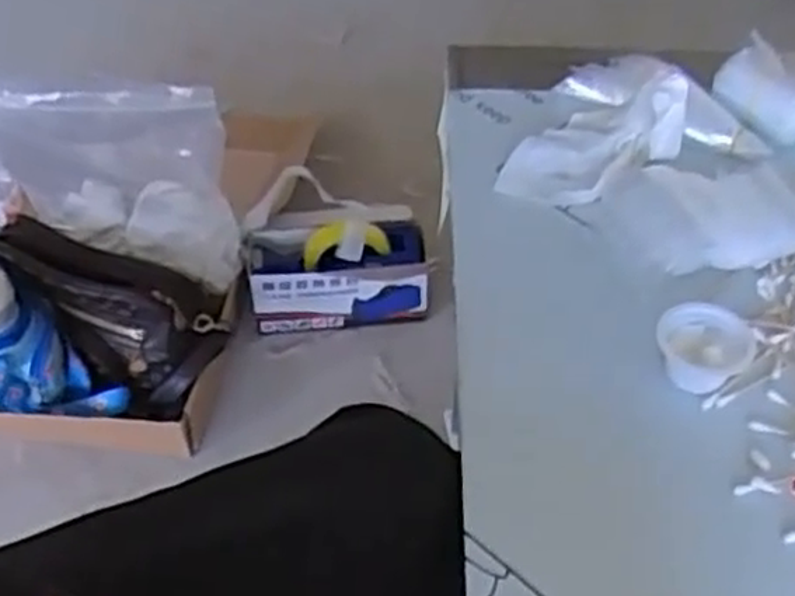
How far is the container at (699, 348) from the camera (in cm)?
54.8
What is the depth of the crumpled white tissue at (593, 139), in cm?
65.5
